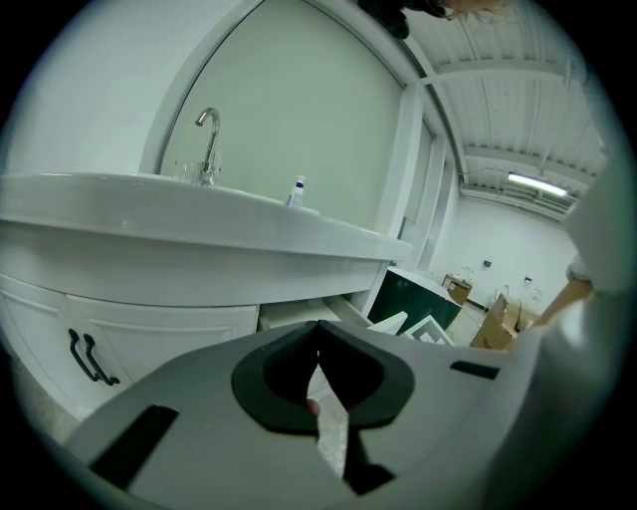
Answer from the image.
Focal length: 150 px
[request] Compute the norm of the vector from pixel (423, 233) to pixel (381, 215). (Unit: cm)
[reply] It comes to 96.4 centimetres.
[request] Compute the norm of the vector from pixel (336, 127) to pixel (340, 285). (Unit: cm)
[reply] It comes to 97.1 centimetres.
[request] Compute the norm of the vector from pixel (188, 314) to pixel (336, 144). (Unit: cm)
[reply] It comes to 104.0 centimetres.
